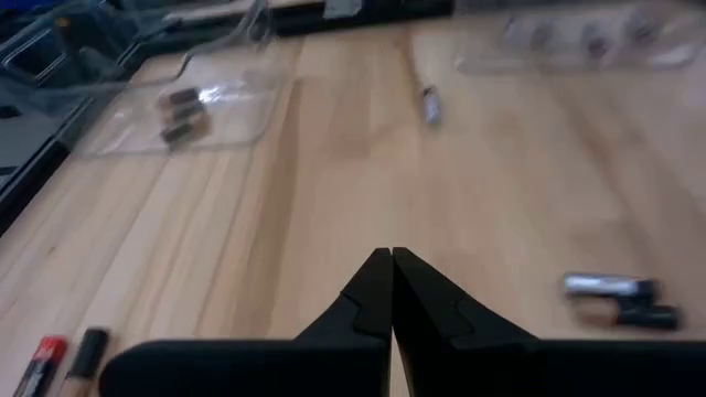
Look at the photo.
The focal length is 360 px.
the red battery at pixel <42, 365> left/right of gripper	left
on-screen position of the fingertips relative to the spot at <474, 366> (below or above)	above
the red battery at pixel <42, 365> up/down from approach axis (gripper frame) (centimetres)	down: 11.8
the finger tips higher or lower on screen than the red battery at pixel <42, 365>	higher
